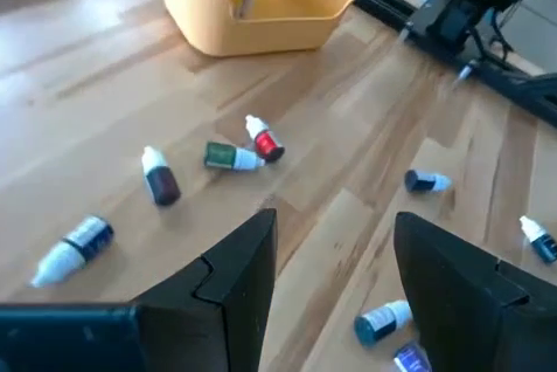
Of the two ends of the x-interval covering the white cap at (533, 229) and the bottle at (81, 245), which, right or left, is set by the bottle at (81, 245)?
left

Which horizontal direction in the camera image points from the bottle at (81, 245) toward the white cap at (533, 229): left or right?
right

